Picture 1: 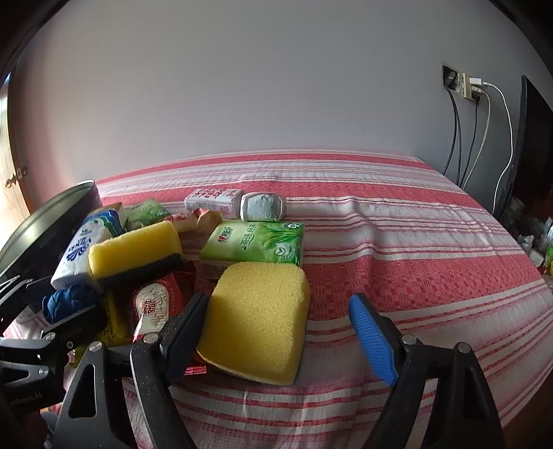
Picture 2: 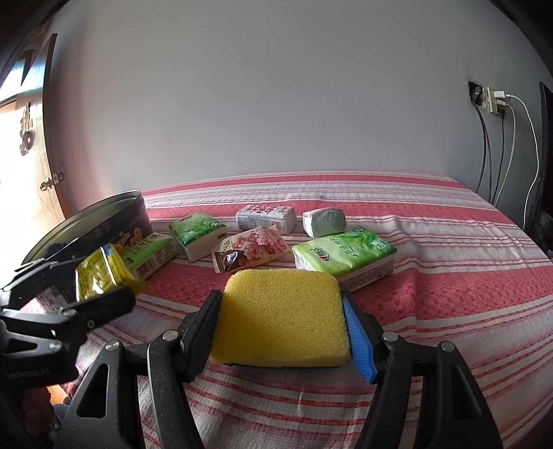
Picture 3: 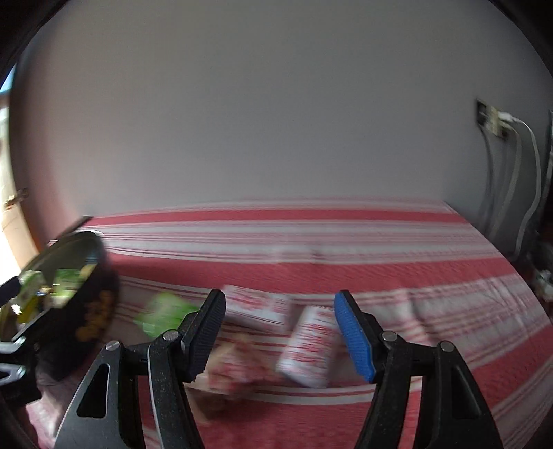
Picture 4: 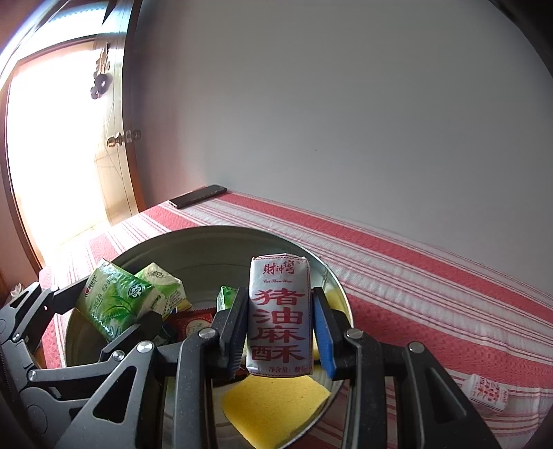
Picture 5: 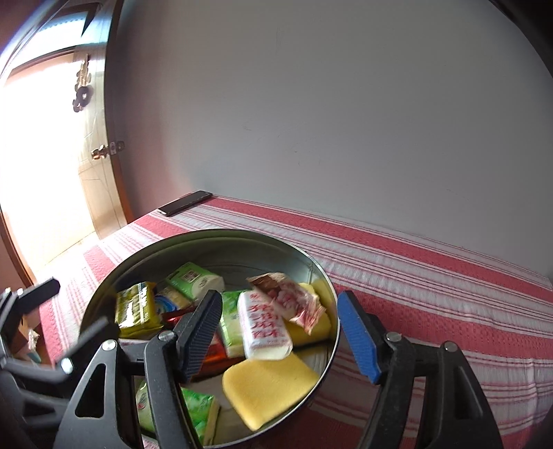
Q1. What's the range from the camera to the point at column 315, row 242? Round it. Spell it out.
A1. forty centimetres

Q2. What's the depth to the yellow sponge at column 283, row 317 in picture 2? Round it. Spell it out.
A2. ten centimetres

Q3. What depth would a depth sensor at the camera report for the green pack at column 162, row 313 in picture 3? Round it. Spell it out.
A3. seventeen centimetres

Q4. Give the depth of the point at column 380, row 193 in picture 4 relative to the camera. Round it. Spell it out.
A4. forty-one centimetres

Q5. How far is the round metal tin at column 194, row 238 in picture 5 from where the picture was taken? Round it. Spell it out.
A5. thirty centimetres

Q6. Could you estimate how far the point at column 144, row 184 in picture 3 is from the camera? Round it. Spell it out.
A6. forty-nine centimetres

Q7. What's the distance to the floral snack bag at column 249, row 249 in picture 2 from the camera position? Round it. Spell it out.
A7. nineteen centimetres

